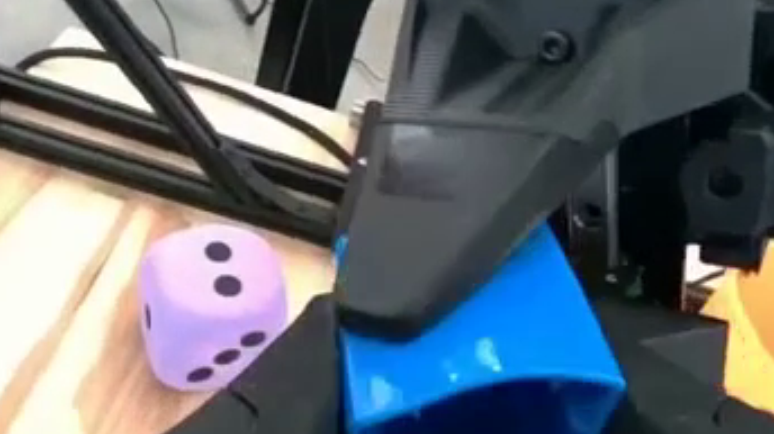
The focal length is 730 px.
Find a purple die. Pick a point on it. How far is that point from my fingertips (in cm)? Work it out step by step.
Where the fingertips would meet: at (455, 330), depth ~ 10.9 cm
Purple die: at (212, 270), depth ~ 44.9 cm
Forward = object depth - fingertip depth = 44.9 - 10.9 = 34.0 cm
Right of the fingertips ~ -11.6 cm
Down from the fingertips ~ 2.1 cm
Distance = sqrt(forward**2 + right**2 + down**2) = sqrt(34.0**2 + (-11.6)**2 + 2.1**2) = 36.0 cm
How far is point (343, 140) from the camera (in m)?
0.698
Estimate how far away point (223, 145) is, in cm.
55.6
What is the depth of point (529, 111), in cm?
10.7
